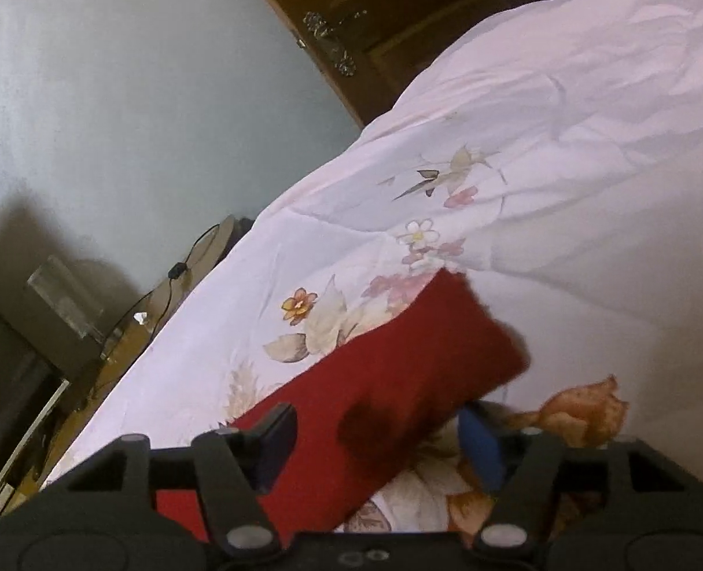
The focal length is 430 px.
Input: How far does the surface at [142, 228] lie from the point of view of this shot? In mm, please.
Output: The camera is separated from the surface at [142, 228] by 1005 mm.
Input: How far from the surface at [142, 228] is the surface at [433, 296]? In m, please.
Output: The vector from the surface at [433, 296] to the surface at [142, 228] has a length of 1.011 m.
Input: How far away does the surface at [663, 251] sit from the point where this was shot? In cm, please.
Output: The surface at [663, 251] appears at a camera distance of 13.0 cm.
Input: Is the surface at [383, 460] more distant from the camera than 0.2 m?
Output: no
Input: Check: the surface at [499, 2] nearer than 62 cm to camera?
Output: no
